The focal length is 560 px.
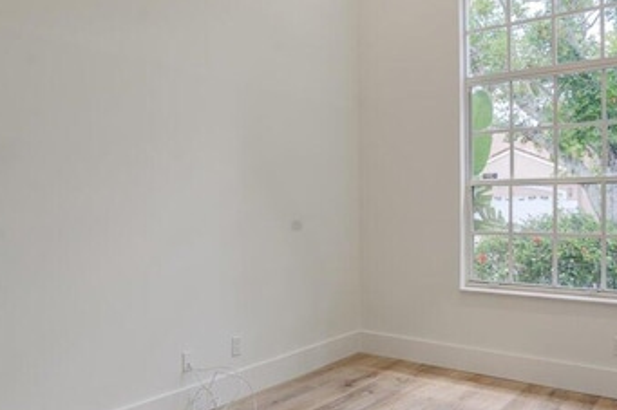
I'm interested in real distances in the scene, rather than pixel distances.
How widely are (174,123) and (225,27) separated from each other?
73cm

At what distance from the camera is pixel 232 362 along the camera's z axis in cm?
342

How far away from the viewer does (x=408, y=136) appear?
13.8ft

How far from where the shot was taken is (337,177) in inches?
168

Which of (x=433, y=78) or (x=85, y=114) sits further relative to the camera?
(x=433, y=78)

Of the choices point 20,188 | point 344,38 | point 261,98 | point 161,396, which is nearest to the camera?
point 20,188

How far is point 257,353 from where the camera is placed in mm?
3594

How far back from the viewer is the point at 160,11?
3.02 m

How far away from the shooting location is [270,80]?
3694 millimetres

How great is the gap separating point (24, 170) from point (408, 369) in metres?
2.80

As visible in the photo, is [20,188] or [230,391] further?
[230,391]

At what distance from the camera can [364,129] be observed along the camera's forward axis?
4.44 meters

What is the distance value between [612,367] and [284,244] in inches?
84.7

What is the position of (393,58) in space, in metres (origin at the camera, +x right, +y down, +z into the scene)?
(0.66, -1.13, 4.27)

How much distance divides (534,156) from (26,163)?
3.01 meters

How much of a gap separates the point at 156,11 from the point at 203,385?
2.09 metres

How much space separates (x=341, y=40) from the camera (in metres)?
4.31

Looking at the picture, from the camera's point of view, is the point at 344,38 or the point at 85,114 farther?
the point at 344,38

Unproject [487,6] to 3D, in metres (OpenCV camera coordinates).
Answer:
(1.27, -1.41, 3.91)

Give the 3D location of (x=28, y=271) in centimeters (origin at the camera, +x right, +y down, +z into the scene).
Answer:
(-123, 29, 251)

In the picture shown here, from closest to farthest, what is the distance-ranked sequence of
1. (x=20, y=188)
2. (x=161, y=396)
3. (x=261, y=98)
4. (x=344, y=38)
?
(x=20, y=188), (x=161, y=396), (x=261, y=98), (x=344, y=38)

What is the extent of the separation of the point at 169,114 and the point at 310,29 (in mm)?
1450

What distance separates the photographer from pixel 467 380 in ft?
12.2
